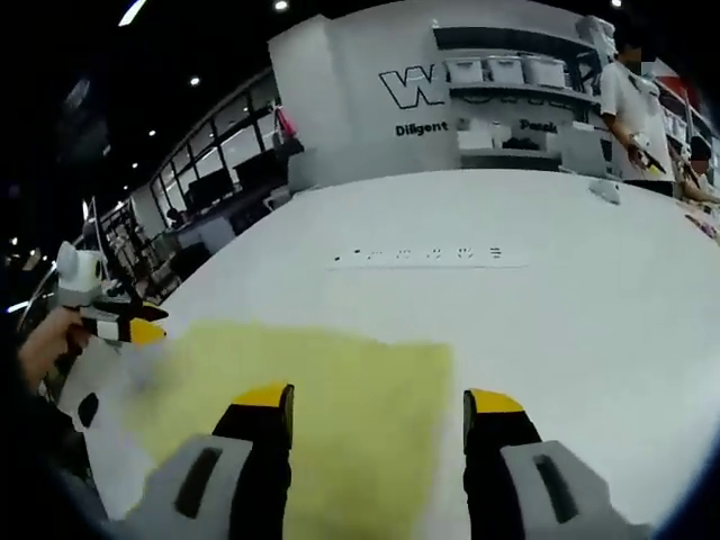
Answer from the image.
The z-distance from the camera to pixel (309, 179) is 194.1 centimeters.
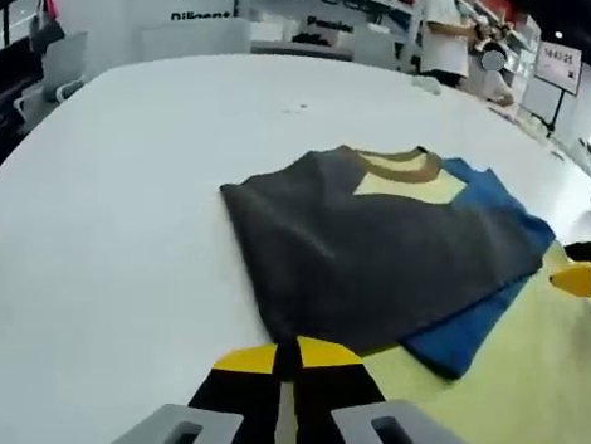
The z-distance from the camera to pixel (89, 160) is 22.5 centimeters.
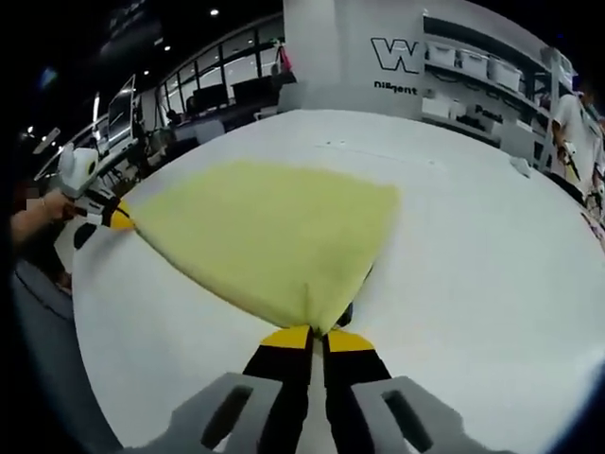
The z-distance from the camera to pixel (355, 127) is 54.3 centimeters.
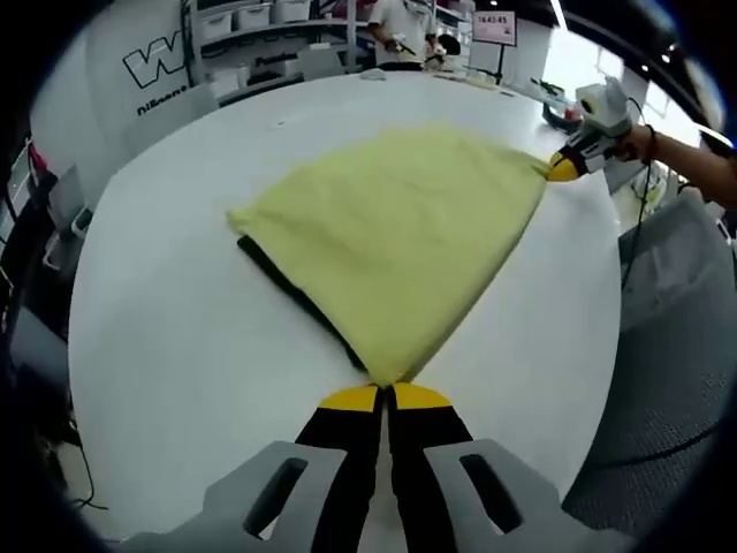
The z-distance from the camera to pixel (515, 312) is 15.4 centimeters.
